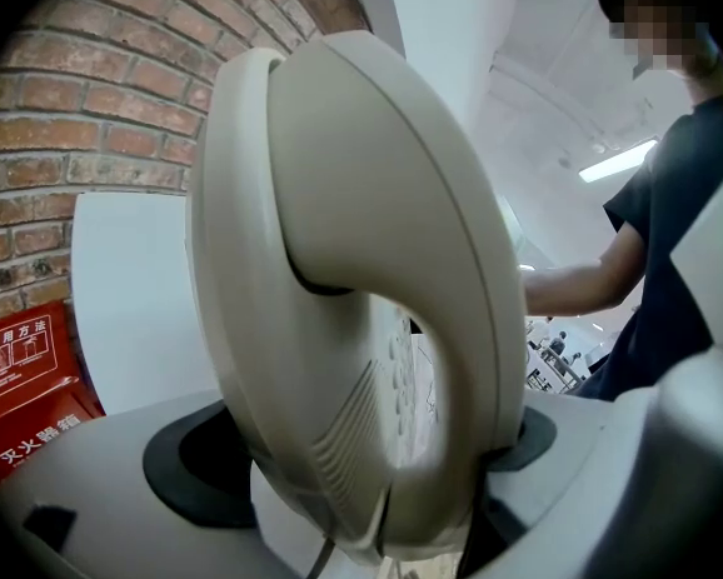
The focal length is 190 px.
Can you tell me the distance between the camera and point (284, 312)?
0.051 meters

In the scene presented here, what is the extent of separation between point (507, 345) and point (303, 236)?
0.226 ft

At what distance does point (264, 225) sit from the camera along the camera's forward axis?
48mm

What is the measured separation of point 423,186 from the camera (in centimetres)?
4.7

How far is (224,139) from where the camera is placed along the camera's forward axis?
0.040 meters

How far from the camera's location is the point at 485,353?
0.048 metres

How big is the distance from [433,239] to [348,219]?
0.024 m

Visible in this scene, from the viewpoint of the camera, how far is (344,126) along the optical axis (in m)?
0.047

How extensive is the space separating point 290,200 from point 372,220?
0.026 m

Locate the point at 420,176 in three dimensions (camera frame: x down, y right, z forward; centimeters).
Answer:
(-3.1, 1.6, 4.6)

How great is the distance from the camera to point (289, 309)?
53mm

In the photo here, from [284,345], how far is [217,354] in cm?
2.1

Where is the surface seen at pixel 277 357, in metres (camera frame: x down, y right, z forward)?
(0.019, -0.023, 0.048)

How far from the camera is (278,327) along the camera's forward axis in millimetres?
49

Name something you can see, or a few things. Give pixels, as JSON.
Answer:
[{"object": "handset", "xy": [358, 285]}]
